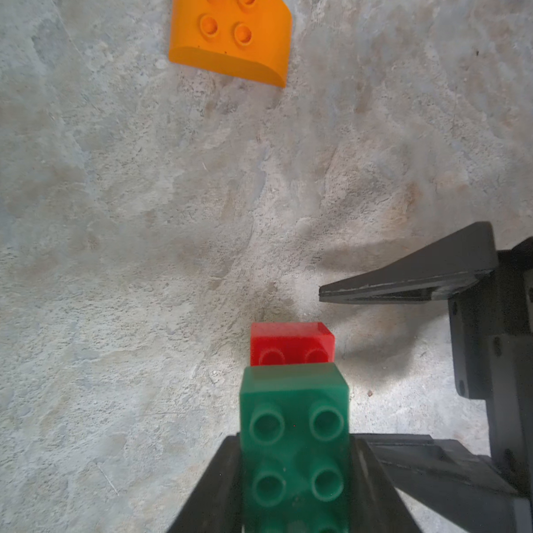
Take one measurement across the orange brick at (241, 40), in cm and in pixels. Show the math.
Physical size ≈ 5.9 cm
Edge pixels: (170, 35), (290, 44)
Apparent size = sqrt((290 - 170)^2 + (44 - 35)^2) = 120 px
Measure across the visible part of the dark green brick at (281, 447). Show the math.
Physical size ≈ 2.9 cm
Edge pixels: (240, 447), (349, 447)
Apparent size = 349 - 240 = 109 px
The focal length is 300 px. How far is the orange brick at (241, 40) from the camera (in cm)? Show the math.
Distance from the camera = focal length * physical size / apparent size = 300 * 5.9 / 120 = 14.8 cm
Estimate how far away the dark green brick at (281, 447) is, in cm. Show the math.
Distance from the camera = focal length * physical size / apparent size = 300 * 2.9 / 109 = 8.0 cm
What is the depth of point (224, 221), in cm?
16.9
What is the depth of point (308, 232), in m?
0.177
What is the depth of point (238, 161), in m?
0.165
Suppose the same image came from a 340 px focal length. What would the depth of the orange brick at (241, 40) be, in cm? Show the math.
Distance from the camera = focal length * physical size / apparent size = 340 * 5.9 / 120 = 16.7 cm
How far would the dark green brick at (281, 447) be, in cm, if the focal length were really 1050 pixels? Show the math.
Distance from the camera = focal length * physical size / apparent size = 1050 * 2.9 / 109 = 27.9 cm
